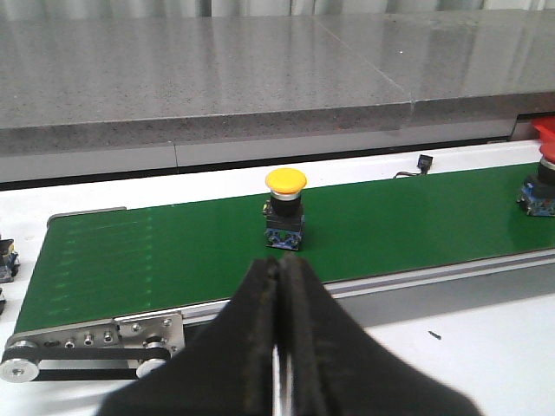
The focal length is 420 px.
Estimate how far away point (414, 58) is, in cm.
85.9
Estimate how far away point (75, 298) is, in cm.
36.1
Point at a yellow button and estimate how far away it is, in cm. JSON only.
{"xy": [284, 179], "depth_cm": 39.0}
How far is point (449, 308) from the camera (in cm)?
44.6
